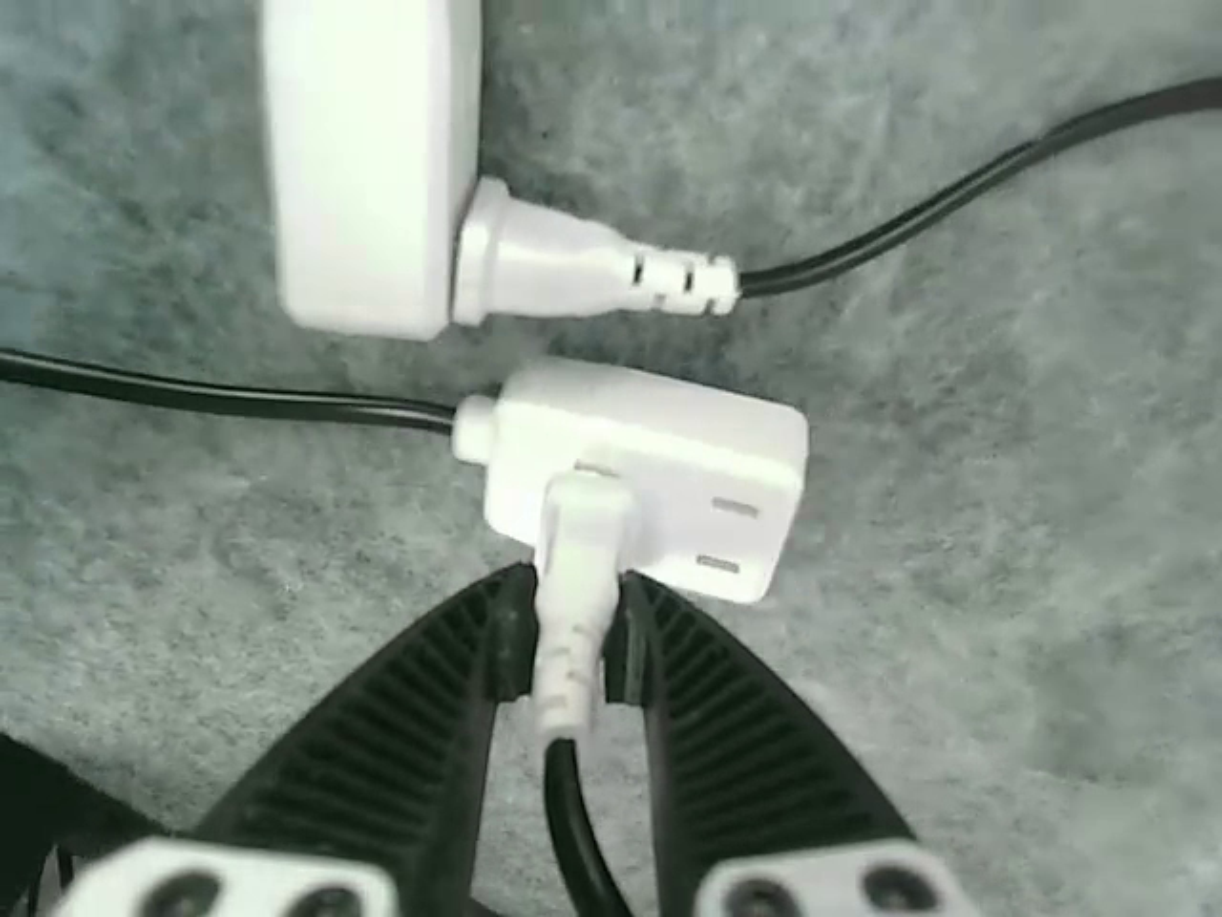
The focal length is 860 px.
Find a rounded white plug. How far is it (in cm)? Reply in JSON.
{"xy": [577, 526], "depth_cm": 12.8}
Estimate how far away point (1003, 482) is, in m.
0.152
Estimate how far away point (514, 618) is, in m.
0.117
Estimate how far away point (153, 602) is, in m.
0.188
